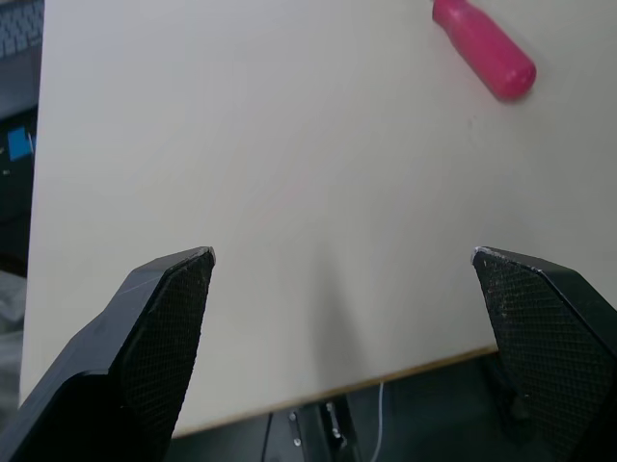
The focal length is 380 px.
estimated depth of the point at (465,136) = 20.3 cm
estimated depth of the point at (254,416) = 16.0 cm
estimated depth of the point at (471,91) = 21.5 cm
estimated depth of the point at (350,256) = 17.9 cm
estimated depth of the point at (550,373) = 6.9 cm
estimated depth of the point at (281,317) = 17.1 cm
